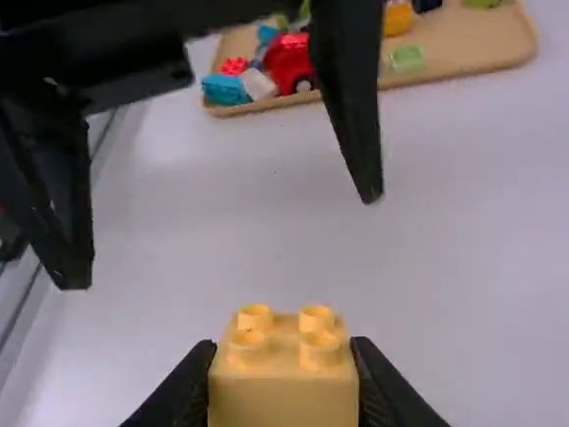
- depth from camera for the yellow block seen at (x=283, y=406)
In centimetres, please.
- It's about 7.9 centimetres away.
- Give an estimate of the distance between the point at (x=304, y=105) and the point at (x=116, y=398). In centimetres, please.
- Around 34.2 centimetres.
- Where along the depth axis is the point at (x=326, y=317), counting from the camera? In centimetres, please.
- Depth: 9.6 centimetres.
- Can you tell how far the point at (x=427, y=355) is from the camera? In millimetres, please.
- Approximately 254 millimetres.
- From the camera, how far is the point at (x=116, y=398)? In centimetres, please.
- That's 29.3 centimetres.
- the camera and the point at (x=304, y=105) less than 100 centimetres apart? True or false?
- True.
